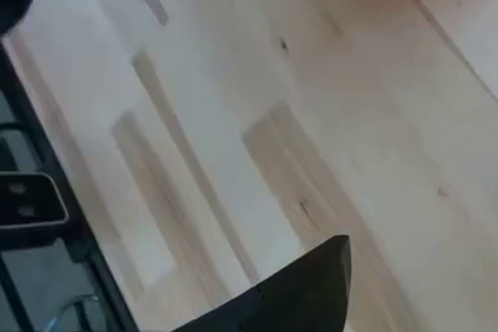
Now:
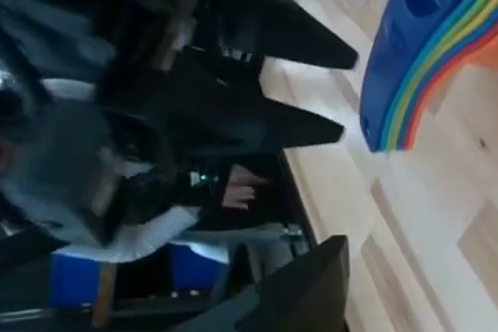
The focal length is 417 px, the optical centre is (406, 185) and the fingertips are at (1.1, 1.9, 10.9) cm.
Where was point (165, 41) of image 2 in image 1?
out of view
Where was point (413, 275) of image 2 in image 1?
[184, 162]
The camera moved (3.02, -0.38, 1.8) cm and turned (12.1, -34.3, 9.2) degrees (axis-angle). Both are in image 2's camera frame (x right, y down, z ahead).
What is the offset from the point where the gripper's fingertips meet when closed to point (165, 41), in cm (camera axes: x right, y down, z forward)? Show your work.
Match in image 1: out of view, so can't triangulate
Depth ≈ 16.6 cm
Right of the camera = (x − centre x) × depth ÷ focal length = (165 − 406) × 16.6 ÷ 417 = -9.6 cm
Down from the camera = (y − centre y) × depth ÷ focal length = (41 − 185) × 16.6 ÷ 417 = -5.7 cm
From the fingertips = (right, down, depth) − fingertips = (-9.6, -5.7, 16.6) − (1.1, 1.9, 10.9) = (-10.7, -7.6, 5.7) cm
Between the fingers? no
